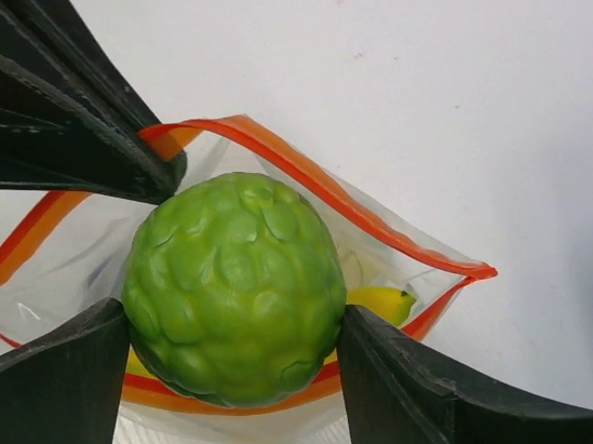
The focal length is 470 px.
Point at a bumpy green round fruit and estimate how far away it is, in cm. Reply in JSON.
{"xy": [236, 286], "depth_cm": 11.8}
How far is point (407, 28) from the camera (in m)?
0.455
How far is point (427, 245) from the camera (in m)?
0.369
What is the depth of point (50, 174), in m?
0.149
